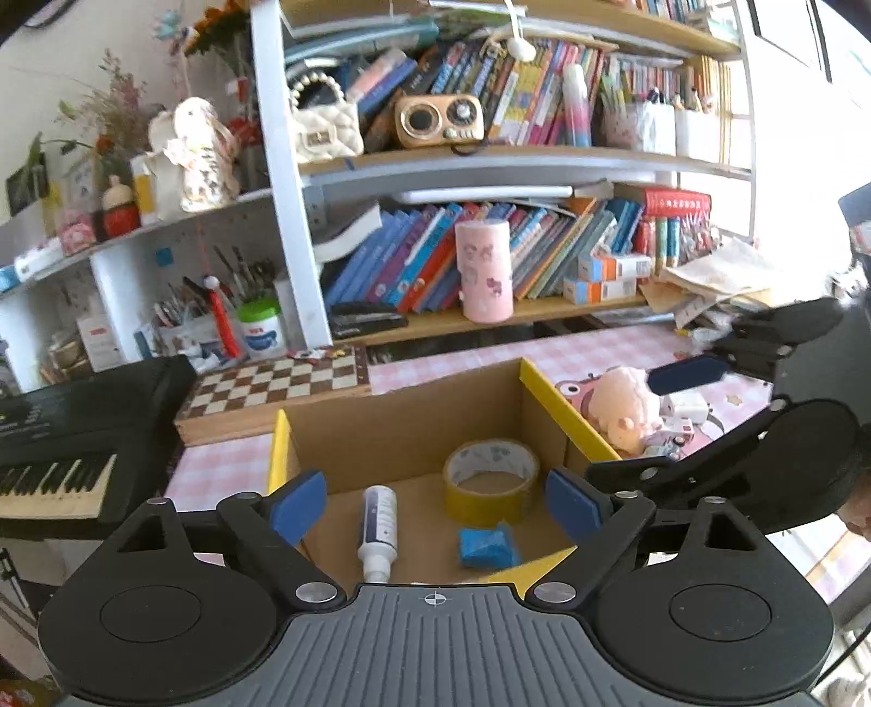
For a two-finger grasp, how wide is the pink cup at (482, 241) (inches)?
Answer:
approx. 3.2 in
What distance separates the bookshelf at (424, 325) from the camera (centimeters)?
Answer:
approx. 67.2 cm
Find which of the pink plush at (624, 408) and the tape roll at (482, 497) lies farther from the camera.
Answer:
the pink plush
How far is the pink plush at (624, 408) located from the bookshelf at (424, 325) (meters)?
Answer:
approx. 0.374 m
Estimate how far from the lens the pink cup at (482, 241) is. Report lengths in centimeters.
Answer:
approx. 59.1 cm
